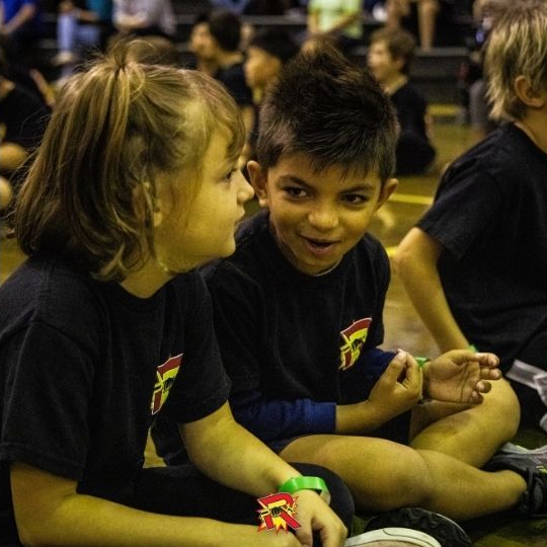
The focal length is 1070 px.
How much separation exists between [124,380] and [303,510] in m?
0.26

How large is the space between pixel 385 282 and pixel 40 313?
2.08 ft

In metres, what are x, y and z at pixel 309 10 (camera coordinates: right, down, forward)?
(0.21, -1.57, 6.38)

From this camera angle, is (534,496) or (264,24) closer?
(534,496)

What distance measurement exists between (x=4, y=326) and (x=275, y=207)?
448mm

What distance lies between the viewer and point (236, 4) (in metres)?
6.64

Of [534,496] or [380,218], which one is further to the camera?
[380,218]

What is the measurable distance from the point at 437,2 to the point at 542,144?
4.36 meters

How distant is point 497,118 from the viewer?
6.72ft

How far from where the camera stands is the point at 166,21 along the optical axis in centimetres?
598

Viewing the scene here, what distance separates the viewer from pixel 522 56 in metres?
1.86

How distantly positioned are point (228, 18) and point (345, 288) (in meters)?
3.54

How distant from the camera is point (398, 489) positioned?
1.40 meters

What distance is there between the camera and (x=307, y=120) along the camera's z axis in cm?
140

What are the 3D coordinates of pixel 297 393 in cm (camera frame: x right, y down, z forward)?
(3, 17, 148)

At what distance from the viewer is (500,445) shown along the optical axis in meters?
1.67

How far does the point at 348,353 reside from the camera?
154cm

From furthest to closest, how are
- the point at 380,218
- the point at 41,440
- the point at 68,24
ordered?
the point at 68,24
the point at 380,218
the point at 41,440

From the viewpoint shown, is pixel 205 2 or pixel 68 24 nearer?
pixel 68 24

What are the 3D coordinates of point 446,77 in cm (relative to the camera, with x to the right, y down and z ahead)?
(99, -113, 614)

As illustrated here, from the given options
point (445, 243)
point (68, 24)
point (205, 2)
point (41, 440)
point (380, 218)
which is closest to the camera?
point (41, 440)

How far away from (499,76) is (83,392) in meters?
1.10

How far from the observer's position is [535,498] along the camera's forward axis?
5.04 ft
